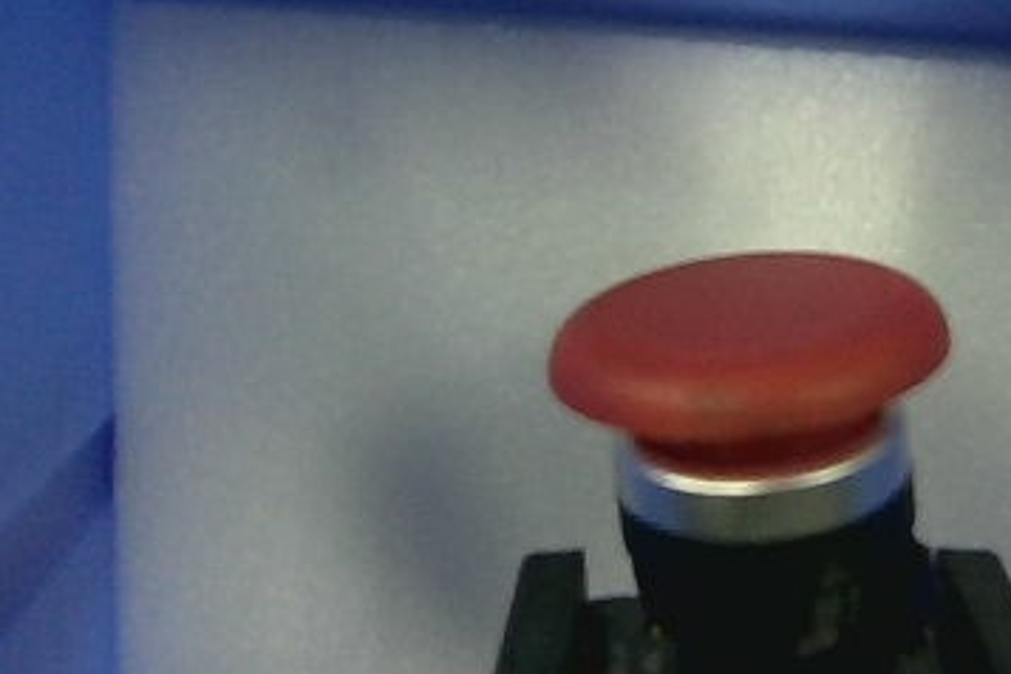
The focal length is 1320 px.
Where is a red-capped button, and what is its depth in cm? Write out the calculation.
Pixel: (743, 366)
Endpoints: (550, 363), (938, 363)
Size in the image = 938 - 550 = 388 px
Physical size ≈ 4.1 cm
Depth = focal length × physical size / size in the image = 1320 × 4.1 / 388 = 13.9 cm
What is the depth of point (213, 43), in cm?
16.1
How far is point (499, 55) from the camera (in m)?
0.164
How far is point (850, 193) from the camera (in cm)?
16.9
